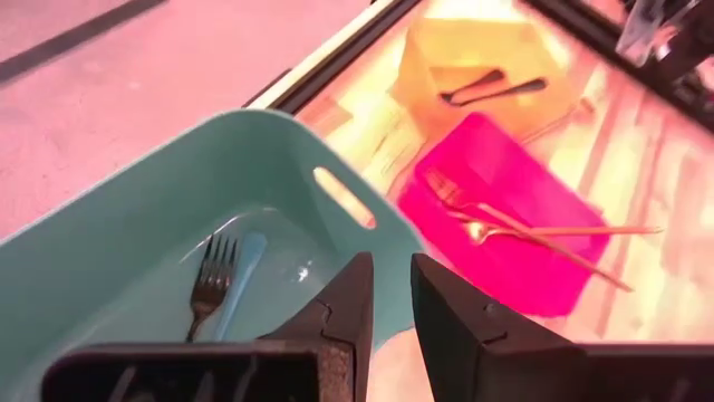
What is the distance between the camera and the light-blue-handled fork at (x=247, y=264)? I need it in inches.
About 12.2 inches
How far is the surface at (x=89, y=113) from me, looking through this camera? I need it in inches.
About 47.2 inches
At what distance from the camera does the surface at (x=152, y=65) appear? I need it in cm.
About 132.9 centimetres
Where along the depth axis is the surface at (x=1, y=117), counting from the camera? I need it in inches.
About 44.3 inches
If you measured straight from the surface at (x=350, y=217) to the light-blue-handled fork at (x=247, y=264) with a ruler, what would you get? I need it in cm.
About 10.7 centimetres
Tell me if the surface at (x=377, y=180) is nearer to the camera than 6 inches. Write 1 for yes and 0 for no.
0
